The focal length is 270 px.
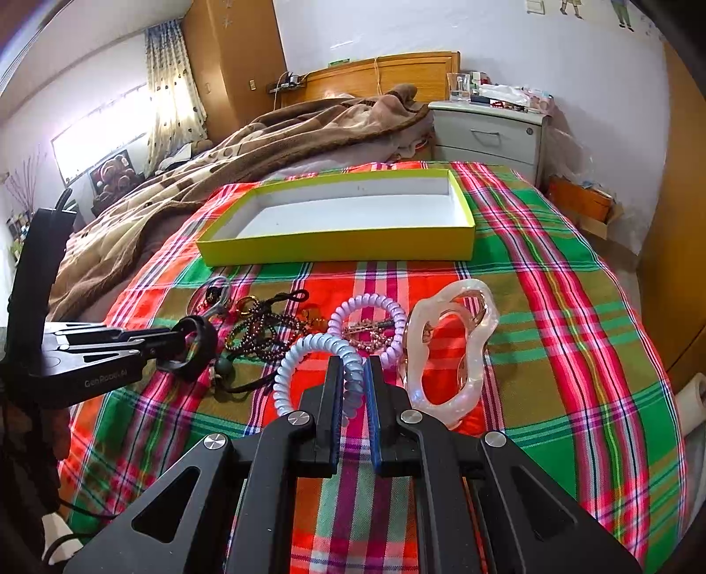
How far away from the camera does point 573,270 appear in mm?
188

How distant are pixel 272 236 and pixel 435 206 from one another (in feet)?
0.615

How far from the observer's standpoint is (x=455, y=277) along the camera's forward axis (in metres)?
0.206

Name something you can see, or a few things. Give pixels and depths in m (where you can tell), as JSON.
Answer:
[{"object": "clear pink clip", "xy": [446, 349]}, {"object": "lilac coil", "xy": [366, 322], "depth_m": 0.186}, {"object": "pale blue coil", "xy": [309, 349], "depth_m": 0.136}]

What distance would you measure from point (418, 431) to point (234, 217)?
34.2cm

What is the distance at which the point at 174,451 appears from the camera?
12.8 cm

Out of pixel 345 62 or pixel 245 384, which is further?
pixel 345 62

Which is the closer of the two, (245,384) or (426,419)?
(426,419)

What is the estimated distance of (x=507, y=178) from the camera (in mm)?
348

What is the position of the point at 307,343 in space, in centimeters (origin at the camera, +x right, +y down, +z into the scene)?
(-2.2, 2.4, 13.6)

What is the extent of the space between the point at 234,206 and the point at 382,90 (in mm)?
1366

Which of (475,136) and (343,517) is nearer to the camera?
(343,517)

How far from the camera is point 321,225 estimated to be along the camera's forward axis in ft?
0.982

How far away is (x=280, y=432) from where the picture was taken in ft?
0.222

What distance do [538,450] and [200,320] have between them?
230mm

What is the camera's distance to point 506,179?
0.341 m

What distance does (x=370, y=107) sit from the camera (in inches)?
38.01

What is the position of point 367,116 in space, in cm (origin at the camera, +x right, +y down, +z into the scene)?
(6.8, -75.3, 95.6)
